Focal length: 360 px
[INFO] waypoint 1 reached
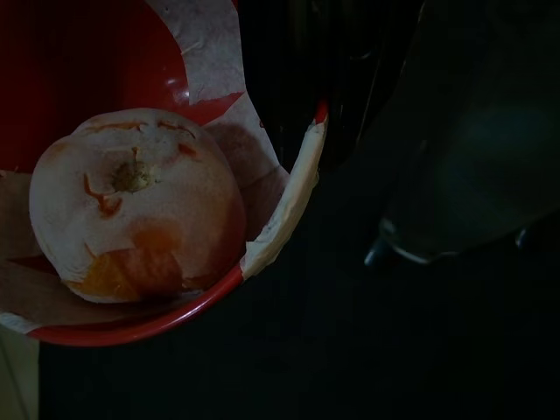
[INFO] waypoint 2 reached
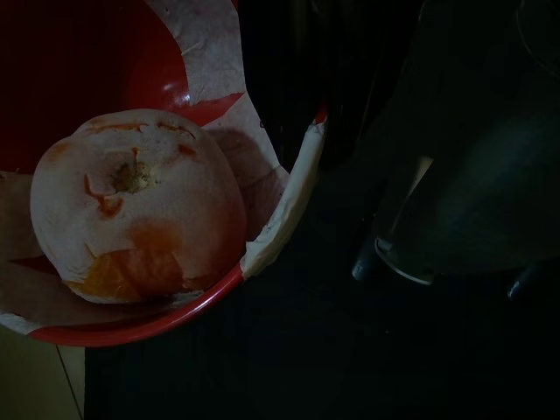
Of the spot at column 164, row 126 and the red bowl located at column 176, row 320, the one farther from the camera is the spot at column 164, row 126.
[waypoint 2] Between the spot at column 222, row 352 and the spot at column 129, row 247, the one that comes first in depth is the spot at column 129, row 247.
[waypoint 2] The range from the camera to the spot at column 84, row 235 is 11.0 cm.
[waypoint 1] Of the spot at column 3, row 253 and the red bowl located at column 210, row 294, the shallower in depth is the red bowl located at column 210, row 294.
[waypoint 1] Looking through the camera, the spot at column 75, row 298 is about 10.3 cm away.
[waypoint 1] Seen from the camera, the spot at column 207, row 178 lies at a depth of 10.0 cm.
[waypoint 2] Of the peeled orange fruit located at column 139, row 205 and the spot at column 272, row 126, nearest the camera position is the spot at column 272, row 126.
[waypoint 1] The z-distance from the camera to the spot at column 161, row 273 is 9.4 cm.
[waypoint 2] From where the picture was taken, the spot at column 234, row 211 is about 11.5 cm away.
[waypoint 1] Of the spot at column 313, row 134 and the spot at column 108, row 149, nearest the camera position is the spot at column 313, row 134.
